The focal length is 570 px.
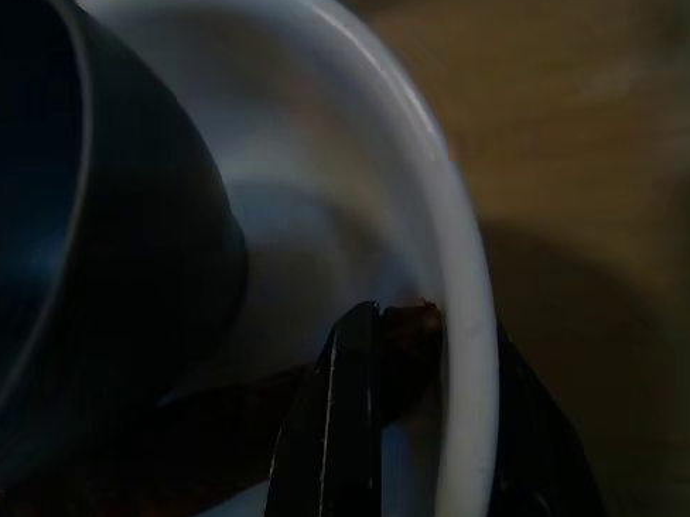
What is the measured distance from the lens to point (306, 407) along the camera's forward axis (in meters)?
0.077

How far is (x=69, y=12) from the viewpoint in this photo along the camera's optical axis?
7.4 centimetres

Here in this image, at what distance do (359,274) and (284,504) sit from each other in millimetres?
56

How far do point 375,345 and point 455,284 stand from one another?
0.015m

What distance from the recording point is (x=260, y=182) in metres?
0.133

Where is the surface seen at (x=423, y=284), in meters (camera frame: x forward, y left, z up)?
(0.097, -0.013, -0.004)

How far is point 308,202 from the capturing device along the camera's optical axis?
126mm

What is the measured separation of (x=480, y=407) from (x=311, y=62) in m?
0.061

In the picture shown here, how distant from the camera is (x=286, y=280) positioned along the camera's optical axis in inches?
5.09

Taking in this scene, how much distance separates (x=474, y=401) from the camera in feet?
0.230

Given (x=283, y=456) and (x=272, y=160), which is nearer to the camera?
(x=283, y=456)

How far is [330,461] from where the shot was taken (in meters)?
0.069

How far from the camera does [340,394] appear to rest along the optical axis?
7.5 centimetres

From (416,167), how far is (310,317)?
0.184 feet

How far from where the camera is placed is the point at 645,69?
0.537 feet

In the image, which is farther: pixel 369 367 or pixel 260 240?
pixel 260 240

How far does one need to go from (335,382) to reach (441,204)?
27mm

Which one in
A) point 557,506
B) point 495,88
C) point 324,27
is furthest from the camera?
point 495,88

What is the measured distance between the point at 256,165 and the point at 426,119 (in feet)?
0.207

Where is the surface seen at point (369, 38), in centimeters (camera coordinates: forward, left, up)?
(8.4, -0.4, 3.3)

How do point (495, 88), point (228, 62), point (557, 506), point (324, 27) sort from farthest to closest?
point (495, 88), point (228, 62), point (324, 27), point (557, 506)

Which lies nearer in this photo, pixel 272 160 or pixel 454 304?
pixel 454 304

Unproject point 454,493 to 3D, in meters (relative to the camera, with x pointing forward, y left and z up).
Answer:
(0.068, -0.013, -0.027)
